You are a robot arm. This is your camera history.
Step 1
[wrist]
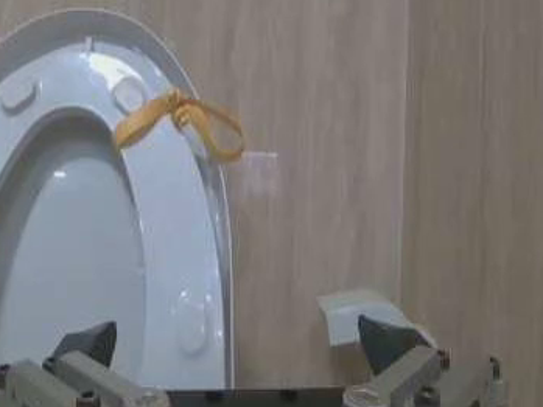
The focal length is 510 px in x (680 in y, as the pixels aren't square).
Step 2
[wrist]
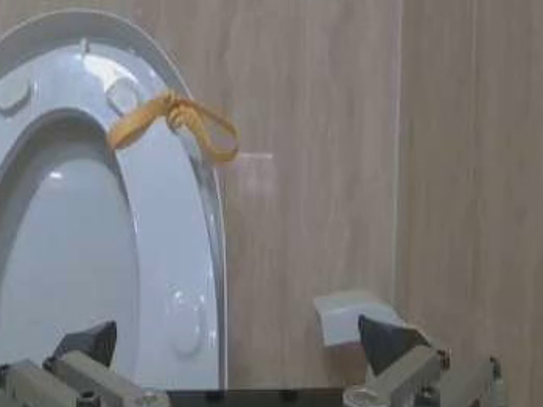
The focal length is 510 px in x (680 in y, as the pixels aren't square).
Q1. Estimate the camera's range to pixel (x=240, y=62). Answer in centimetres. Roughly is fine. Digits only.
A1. 86

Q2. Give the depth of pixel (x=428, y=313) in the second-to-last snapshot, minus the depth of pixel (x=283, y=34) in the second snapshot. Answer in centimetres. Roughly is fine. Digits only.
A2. -12

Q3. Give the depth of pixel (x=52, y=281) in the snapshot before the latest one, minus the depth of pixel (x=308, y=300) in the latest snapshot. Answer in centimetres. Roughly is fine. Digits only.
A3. -28

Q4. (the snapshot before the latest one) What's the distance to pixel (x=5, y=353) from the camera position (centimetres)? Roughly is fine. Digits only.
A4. 55

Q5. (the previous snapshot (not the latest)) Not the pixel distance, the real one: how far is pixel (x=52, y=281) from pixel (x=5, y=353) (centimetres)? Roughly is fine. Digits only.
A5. 8

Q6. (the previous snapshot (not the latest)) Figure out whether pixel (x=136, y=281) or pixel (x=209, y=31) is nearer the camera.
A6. pixel (x=136, y=281)

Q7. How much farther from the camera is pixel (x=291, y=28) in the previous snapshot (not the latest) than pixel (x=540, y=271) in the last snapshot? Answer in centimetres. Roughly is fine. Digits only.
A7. 37

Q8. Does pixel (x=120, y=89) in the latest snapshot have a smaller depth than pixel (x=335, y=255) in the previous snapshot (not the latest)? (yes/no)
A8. yes

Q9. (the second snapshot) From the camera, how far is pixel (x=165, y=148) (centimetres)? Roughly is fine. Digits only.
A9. 56

